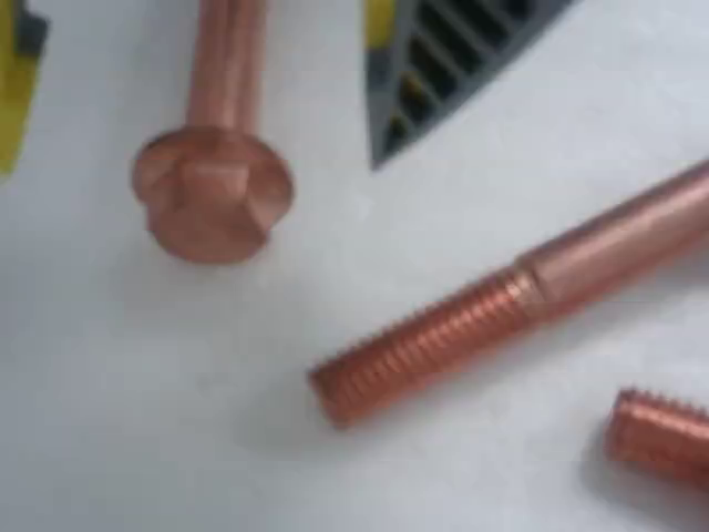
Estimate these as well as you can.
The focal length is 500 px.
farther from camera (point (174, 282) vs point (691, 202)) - point (174, 282)
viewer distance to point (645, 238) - 0.150 m
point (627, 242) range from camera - 0.151 m
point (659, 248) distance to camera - 0.151 m
